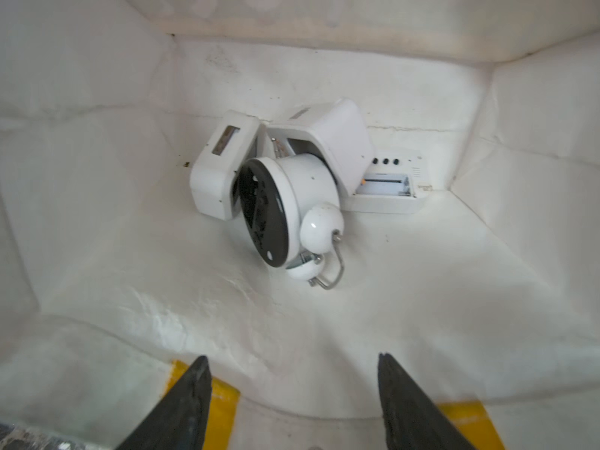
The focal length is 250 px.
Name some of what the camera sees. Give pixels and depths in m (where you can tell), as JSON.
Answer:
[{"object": "bag", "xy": [440, 296]}, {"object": "round white twin-bell alarm clock", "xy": [285, 210], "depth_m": 0.146}]

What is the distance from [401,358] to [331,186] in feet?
0.360

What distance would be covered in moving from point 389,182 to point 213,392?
0.665 feet

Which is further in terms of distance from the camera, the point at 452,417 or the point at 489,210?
the point at 489,210

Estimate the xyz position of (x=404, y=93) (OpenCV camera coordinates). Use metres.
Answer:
(0.091, -0.107, 0.224)

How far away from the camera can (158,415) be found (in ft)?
0.215

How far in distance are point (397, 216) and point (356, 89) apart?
11.5 centimetres

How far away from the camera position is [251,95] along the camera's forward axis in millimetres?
230

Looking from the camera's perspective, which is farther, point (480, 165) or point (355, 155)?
point (480, 165)

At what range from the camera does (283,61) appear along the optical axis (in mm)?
215

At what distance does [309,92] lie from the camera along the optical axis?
22.7cm

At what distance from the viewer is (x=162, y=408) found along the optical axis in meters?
0.068

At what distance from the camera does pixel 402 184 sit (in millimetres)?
236

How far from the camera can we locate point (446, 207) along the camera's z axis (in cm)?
25.7

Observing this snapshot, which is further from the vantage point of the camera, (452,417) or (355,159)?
(355,159)

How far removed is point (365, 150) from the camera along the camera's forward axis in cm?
18.6

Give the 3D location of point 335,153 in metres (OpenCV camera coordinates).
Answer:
(0.024, -0.044, 0.169)

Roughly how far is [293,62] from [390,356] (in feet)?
0.710
